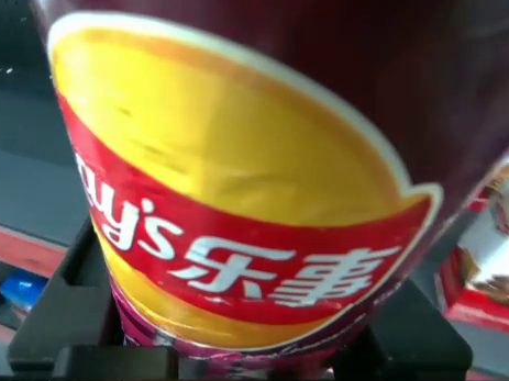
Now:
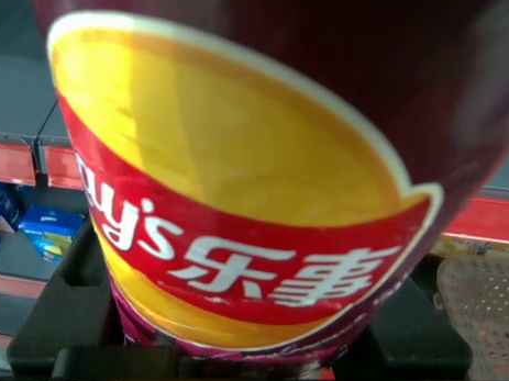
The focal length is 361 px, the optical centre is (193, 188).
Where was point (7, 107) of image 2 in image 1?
hidden
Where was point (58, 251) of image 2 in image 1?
hidden
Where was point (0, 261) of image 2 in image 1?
hidden
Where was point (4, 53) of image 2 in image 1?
hidden
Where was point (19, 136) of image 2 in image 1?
hidden
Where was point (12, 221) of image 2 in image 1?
hidden
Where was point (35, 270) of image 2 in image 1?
hidden
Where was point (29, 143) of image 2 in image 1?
hidden
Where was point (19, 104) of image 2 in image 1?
hidden
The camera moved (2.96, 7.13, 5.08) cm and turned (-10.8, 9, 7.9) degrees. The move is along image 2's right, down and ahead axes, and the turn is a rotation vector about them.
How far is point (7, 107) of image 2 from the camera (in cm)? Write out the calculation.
Same point in image 1: hidden, so can't triangulate
Depth by eye ≈ 38.6 cm
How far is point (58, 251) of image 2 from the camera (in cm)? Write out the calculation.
Same point in image 1: hidden, so can't triangulate
Depth by eye ≈ 63.5 cm
